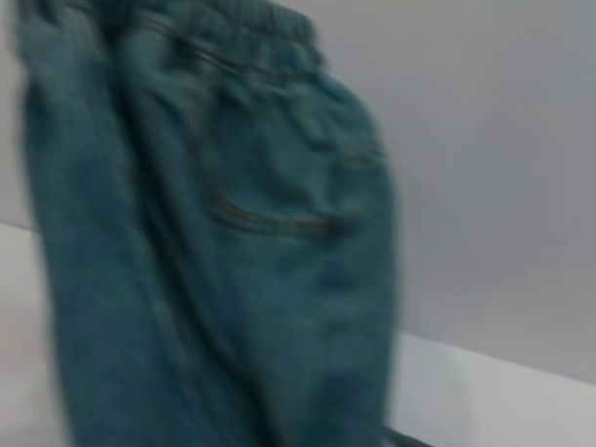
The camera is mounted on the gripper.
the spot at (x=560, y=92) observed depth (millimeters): 289
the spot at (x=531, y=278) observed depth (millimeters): 333
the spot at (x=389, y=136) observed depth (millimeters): 345
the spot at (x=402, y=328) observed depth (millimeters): 394
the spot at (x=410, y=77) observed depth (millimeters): 326
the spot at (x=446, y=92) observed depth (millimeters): 318
